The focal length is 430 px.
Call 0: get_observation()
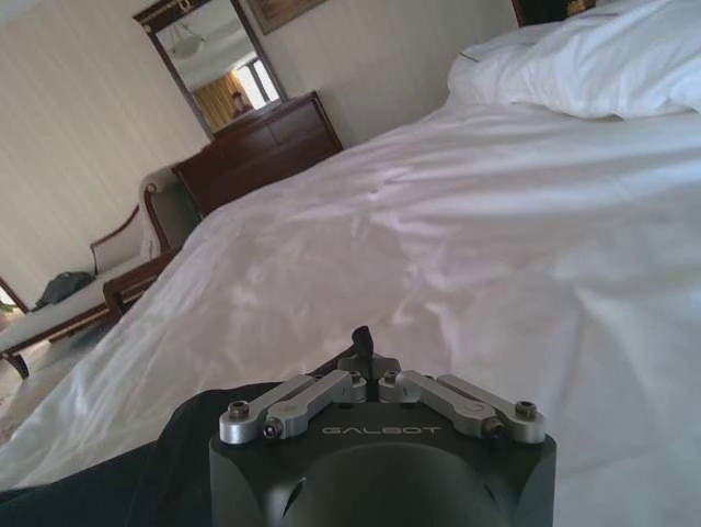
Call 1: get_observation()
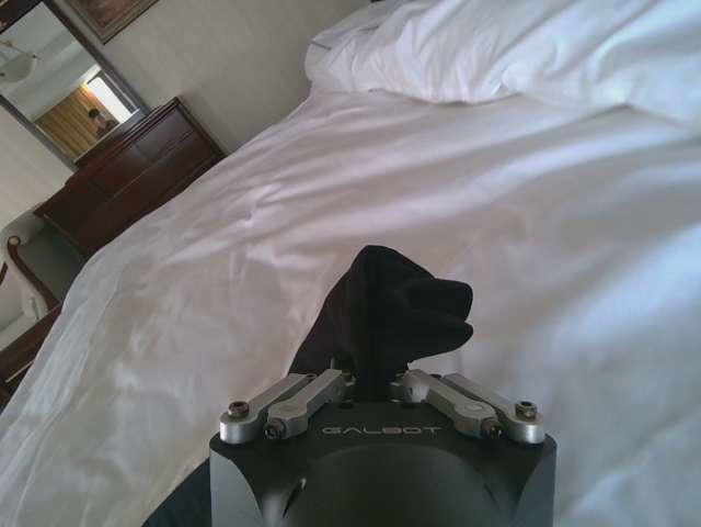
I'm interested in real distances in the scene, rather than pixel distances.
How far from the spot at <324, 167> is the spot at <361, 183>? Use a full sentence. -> Going straight from the spot at <361, 183> to the spot at <324, 167> covers 131 millimetres.
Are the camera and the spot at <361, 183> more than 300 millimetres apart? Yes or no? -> Yes.
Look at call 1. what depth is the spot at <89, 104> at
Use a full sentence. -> The spot at <89, 104> has a depth from the camera of 2901 millimetres.
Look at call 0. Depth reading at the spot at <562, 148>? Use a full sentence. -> The distance from the camera to the spot at <562, 148> is 600 millimetres.
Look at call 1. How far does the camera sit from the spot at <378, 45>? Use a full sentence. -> The spot at <378, 45> has a depth from the camera of 784 millimetres.
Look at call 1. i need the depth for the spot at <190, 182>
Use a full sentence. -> The photo places the spot at <190, 182> at a depth of 2874 millimetres.
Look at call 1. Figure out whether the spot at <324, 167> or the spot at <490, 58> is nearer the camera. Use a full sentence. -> When the spot at <490, 58> and the spot at <324, 167> are compared by distance to the camera, the closer is the spot at <490, 58>.
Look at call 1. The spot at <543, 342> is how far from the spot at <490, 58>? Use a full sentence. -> The 3D distance between the spot at <490, 58> and the spot at <543, 342> comes to 371 millimetres.
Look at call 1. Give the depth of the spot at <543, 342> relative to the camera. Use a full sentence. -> From where the picture was taken, the spot at <543, 342> is about 264 millimetres away.
